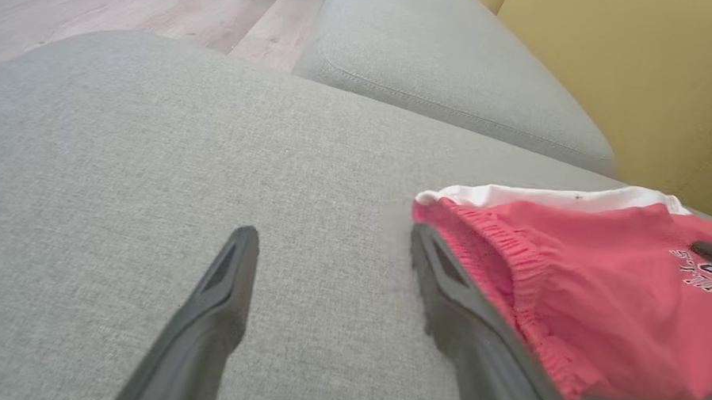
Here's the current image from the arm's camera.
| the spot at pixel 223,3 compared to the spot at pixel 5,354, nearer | The spot at pixel 5,354. |
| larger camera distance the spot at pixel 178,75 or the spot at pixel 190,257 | The spot at pixel 178,75. |
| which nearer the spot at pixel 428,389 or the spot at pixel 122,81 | The spot at pixel 428,389. |
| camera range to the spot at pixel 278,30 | 156.5 centimetres. |
